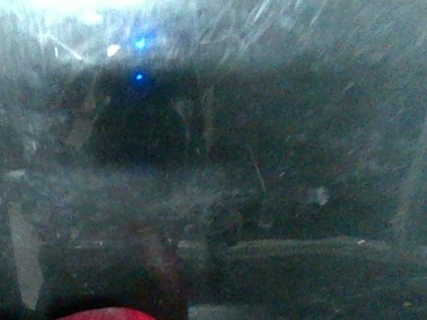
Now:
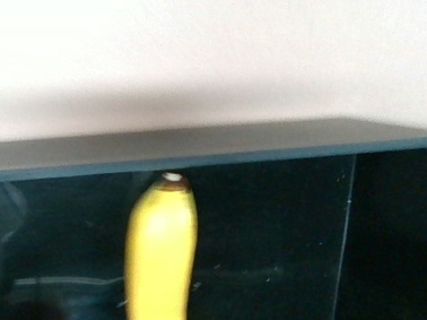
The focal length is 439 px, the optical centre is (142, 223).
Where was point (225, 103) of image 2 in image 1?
out of view
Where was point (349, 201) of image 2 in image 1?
out of view
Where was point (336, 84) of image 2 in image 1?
out of view
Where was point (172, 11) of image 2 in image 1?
out of view
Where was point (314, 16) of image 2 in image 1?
out of view
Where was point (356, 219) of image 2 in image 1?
out of view
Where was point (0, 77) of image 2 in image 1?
out of view
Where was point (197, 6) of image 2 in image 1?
out of view
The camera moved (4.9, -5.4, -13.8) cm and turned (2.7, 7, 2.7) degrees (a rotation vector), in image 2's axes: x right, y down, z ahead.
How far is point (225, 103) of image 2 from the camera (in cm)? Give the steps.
In image 1: out of view, so can't triangulate
Estimated depth ≈ 25.7 cm
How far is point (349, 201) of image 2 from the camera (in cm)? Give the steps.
In image 1: out of view, so can't triangulate
Estimated depth ≈ 28.7 cm
